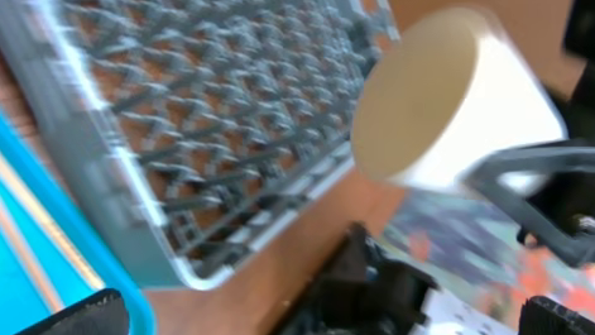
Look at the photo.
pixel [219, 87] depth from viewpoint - 48.7 cm
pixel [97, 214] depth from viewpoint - 36.6 cm
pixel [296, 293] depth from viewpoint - 54.3 cm
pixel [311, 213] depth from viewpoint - 58.4 cm
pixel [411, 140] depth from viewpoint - 17.7 cm
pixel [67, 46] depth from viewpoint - 29.9 cm
